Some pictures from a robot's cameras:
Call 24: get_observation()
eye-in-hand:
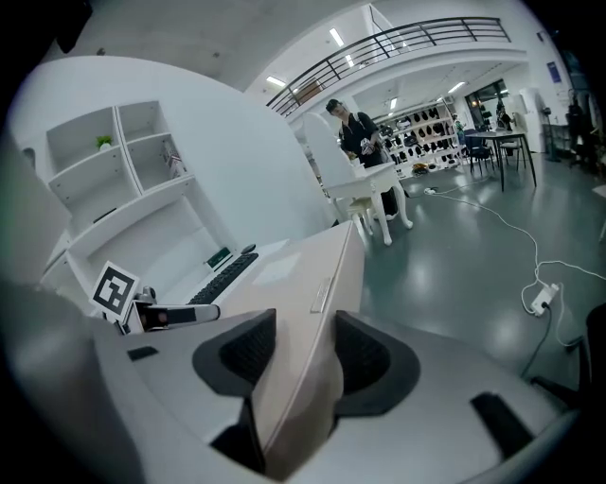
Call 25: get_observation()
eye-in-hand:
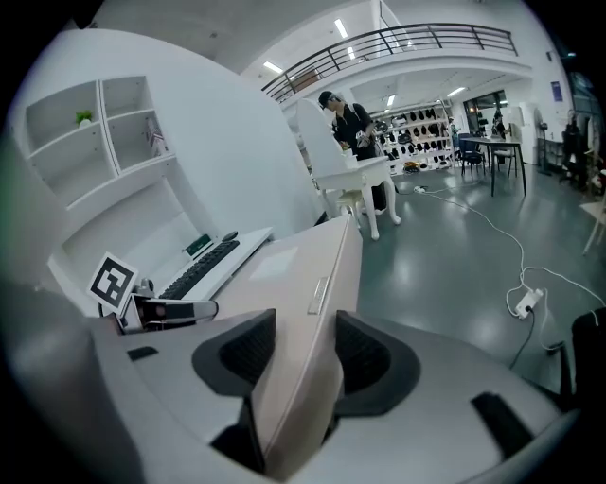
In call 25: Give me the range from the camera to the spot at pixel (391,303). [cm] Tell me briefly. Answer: About 80 cm.
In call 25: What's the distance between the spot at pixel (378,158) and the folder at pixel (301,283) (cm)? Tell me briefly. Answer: About 155 cm, straight-line.
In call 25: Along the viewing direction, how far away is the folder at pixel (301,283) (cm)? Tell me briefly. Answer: About 13 cm from the camera.
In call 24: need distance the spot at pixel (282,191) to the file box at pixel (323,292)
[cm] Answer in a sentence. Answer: I'd say 150 cm.
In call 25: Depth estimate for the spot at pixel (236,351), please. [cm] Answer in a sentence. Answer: Its depth is about 6 cm.
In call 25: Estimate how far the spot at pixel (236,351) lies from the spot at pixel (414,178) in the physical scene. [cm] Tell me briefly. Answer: About 368 cm.
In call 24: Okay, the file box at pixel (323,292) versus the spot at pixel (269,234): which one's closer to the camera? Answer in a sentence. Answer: That would be the file box at pixel (323,292).
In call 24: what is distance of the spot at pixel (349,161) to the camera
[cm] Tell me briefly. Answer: Depth: 120 cm.
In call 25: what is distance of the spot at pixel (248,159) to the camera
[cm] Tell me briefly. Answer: Close to 102 cm.
